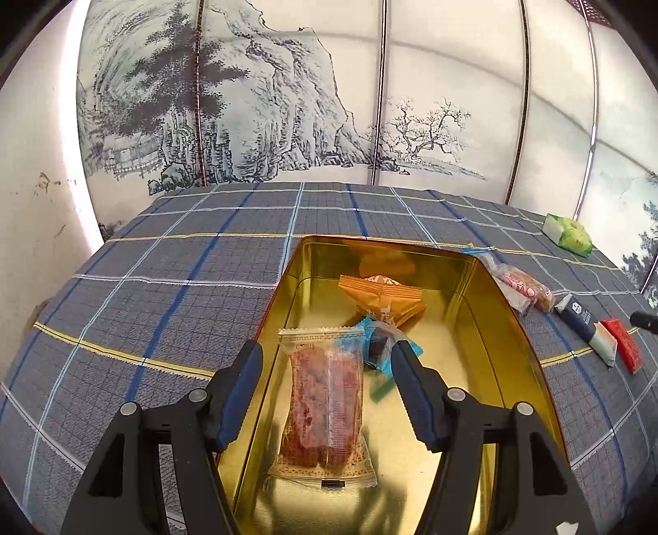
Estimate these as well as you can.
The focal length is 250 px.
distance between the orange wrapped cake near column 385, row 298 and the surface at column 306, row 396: 10 cm
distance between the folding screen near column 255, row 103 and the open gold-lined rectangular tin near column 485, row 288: 66 cm
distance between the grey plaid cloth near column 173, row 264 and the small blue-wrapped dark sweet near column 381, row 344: 26 cm
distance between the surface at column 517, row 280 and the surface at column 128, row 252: 52 cm
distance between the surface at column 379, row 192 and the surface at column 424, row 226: 18 cm
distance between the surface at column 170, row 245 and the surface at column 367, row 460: 35 cm
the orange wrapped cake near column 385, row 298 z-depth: 20 cm
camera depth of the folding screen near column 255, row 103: 53 cm
